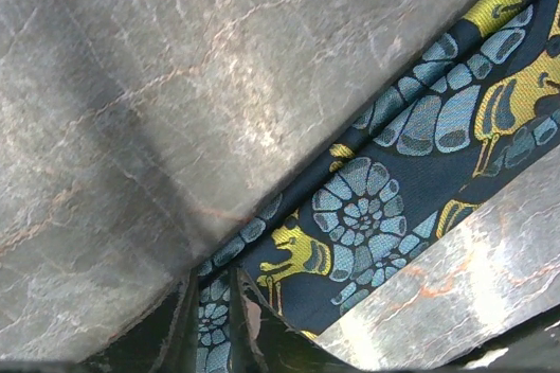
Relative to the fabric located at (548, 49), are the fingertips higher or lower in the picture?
Lower

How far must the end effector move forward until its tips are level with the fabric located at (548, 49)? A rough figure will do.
Roughly 5 cm

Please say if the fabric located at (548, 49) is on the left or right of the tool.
Right

